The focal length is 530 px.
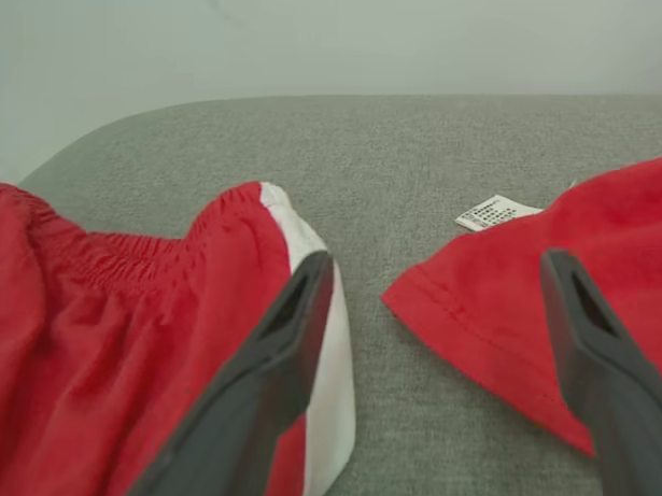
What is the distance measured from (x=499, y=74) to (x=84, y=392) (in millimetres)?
414

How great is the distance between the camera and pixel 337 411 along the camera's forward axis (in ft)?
0.472

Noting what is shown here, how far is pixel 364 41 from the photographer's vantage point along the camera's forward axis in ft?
1.515

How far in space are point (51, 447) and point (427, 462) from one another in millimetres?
91

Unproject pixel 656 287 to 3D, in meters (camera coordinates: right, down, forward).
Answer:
(0.103, 0.013, 0.155)

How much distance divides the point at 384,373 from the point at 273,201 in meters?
0.070

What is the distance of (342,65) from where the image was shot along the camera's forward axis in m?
0.480

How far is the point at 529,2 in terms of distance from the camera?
407 millimetres

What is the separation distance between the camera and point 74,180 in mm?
318

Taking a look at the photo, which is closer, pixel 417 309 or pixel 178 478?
pixel 178 478

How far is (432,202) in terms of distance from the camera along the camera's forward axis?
8.69 inches

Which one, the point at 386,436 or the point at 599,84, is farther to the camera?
the point at 599,84

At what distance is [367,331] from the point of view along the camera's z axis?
0.173 m

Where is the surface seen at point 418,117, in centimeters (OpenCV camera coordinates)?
(4.9, -7.5, 29.9)

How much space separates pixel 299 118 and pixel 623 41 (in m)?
0.294

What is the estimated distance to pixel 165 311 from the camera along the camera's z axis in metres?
0.174

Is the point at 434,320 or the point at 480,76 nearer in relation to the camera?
the point at 434,320

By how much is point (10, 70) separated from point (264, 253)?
0.518 meters

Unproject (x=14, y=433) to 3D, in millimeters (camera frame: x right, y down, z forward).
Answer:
(-79, 46, 148)

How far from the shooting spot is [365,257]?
0.659 feet

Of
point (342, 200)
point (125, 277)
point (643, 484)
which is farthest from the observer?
point (342, 200)

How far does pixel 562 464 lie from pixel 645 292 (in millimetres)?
61

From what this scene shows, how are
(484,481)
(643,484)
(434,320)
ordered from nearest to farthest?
(643,484)
(484,481)
(434,320)
